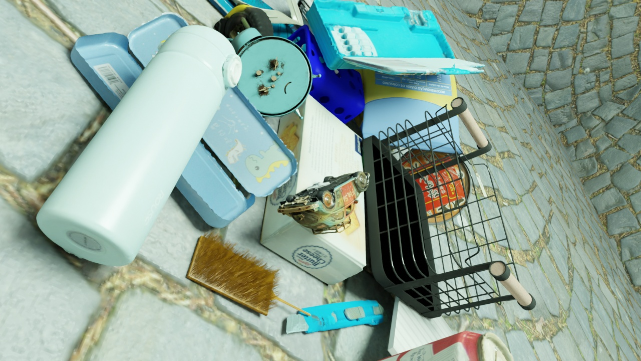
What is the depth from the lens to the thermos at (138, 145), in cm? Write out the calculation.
Edges: (226, 39), (69, 253)
Physical size parallel to the image plane ≈ 20.4 cm
Size in pixels = √((226 - 69)² + (253 - 39)²) = 265 px
Focal length ≈ 460 px
Distance from the camera = focal length × physical size / size in pixels = 460 × 20.4 / 265 = 35.4 cm
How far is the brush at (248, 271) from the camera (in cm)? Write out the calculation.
Edges: (192, 257), (311, 315)
Physical size parallel to the image plane ≈ 11.8 cm
Size in pixels = √((311 - 192)² + (315 - 257)²) = 132 px
Distance from the camera = focal length × physical size / size in pixels = 460 × 11.8 / 132 = 41.1 cm
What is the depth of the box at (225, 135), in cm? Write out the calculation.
Edges: (85, 35), (237, 217)
Physical size parallel to the image plane ≈ 22.5 cm
Size in pixels = √((237 - 85)² + (217 - 35)²) = 237 px
Distance from the camera = focal length × physical size / size in pixels = 460 × 22.5 / 237 = 43.7 cm
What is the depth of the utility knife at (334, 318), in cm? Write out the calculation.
Edges: (286, 322), (384, 310)
Physical size parallel to the image plane ≈ 10.4 cm
Size in pixels = √((384 - 286)² + (322 - 310)²) = 99 px
Distance from the camera = focal length × physical size / size in pixels = 460 × 10.4 / 99 = 48.3 cm
